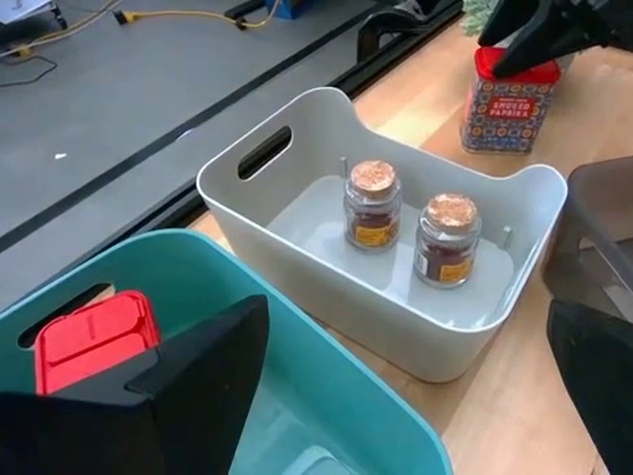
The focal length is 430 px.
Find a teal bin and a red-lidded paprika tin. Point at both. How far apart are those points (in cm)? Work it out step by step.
Teal bin: pixel (332, 424), depth ≈ 22.9 cm
Red-lidded paprika tin: pixel (508, 100), depth ≈ 36.0 cm
Difference in the image plane ≈ 25.9 cm
Depth difference = 36.0 - 22.9 = 13.1 cm
Distance = √(difference in the image plane² + depth difference²) = √(25.9² + 13.1²) = 29.0 cm
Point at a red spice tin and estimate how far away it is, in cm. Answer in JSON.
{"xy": [92, 338], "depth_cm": 18.2}
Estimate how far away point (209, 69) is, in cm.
220.7
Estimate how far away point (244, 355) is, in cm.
9.1
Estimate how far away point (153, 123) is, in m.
1.893
